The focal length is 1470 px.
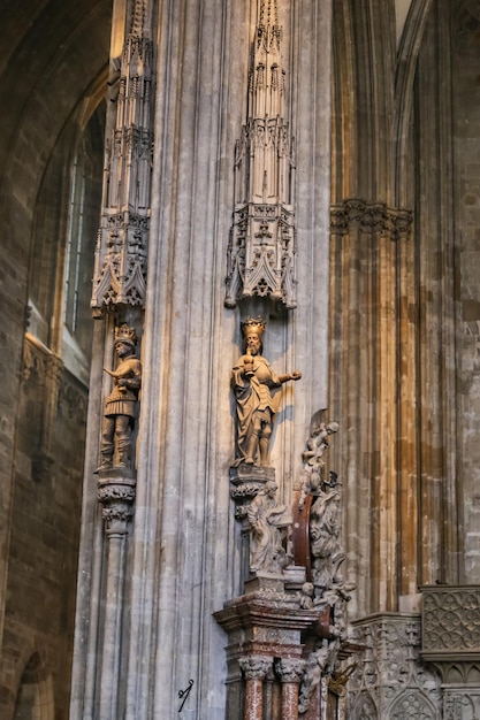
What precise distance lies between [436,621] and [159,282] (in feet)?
26.4

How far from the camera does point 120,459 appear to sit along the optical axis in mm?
12531

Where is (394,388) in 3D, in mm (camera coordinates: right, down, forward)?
(2197, 402, 21000)

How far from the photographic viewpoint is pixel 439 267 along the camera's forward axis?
22094 millimetres

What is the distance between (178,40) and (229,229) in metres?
1.91

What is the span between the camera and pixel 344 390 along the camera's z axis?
20.7m

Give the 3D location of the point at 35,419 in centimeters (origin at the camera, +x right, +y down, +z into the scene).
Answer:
(-342, 99, 2459)

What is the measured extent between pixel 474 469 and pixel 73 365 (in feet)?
27.0

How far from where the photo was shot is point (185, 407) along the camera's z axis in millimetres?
12422

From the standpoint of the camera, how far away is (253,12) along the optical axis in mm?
13594

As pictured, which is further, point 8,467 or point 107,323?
point 8,467

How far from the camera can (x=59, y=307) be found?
25.9 meters

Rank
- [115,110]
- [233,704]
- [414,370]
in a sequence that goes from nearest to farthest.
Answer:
[233,704]
[115,110]
[414,370]

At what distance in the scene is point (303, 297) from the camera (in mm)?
12984

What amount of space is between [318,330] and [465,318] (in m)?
9.68

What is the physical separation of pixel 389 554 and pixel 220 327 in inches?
332

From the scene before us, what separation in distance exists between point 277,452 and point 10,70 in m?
11.9

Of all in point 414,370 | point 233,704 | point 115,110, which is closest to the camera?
point 233,704

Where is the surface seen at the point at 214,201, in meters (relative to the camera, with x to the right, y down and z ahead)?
(-0.22, -1.40, 13.05)

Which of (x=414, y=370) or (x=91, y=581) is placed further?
(x=414, y=370)

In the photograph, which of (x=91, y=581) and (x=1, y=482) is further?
(x=1, y=482)

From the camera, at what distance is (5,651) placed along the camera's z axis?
22438 mm

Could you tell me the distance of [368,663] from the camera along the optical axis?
63.0 ft
